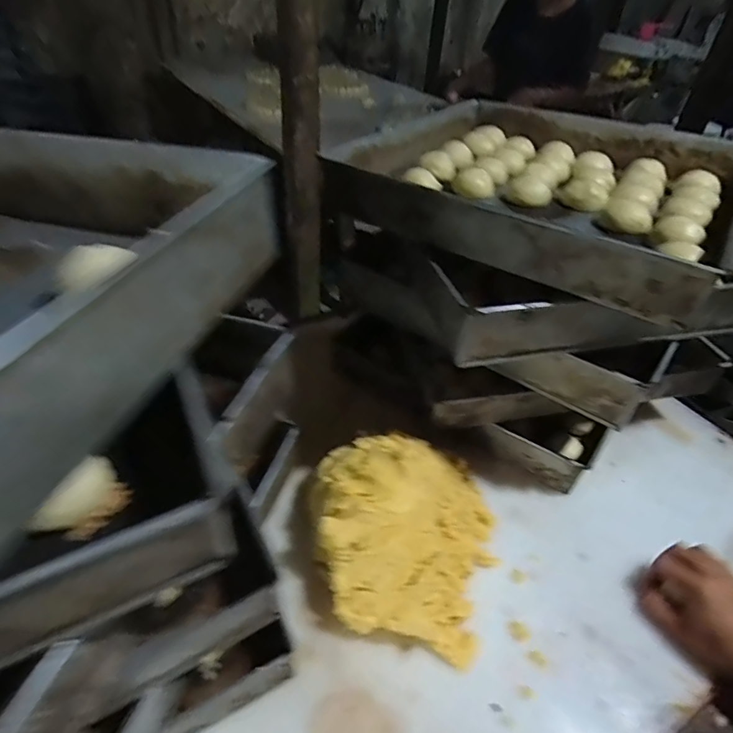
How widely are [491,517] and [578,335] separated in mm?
239

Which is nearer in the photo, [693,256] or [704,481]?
[693,256]

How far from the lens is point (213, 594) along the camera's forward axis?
0.357 metres

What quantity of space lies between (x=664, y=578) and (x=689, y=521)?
0.127m

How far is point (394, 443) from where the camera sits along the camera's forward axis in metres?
0.527

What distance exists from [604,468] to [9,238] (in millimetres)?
688

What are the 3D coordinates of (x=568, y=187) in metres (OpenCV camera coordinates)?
(0.254, -0.224, 0.576)

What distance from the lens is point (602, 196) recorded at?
56.3 cm

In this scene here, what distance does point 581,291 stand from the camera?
40.9cm

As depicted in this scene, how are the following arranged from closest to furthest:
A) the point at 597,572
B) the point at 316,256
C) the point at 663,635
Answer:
the point at 663,635 → the point at 597,572 → the point at 316,256

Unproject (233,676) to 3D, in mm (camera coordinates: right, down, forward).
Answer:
(-123, 287, 426)

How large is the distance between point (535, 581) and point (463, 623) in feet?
0.333

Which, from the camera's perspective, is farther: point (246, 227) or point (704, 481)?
point (704, 481)

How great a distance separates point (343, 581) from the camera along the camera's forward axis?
17.46 inches

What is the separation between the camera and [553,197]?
23.13 inches

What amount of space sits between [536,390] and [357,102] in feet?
8.197

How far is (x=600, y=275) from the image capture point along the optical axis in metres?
0.389

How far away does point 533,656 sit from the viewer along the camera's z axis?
441mm

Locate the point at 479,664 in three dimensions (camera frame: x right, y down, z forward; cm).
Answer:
(10.7, 28.1, 43.3)

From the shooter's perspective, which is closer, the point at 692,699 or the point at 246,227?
the point at 246,227

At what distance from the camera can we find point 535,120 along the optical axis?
2.350ft

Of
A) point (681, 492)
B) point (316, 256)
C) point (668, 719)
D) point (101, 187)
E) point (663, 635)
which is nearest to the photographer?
point (101, 187)

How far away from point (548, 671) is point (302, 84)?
4.188ft
